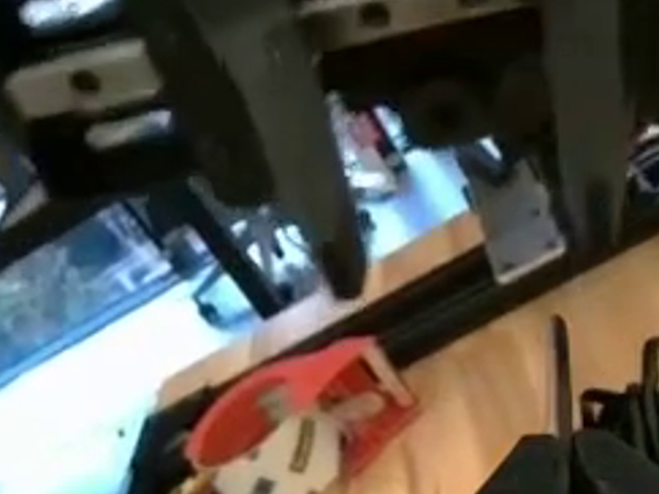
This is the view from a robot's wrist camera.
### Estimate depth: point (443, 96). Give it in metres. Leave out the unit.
0.19

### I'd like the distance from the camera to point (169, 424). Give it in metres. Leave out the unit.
0.67

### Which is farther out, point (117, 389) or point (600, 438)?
point (117, 389)

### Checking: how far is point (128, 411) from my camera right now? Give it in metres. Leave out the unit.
2.99

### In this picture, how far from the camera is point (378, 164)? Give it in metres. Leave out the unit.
3.35

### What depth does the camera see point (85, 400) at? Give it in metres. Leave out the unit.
3.28

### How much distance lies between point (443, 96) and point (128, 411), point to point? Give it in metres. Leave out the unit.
2.94

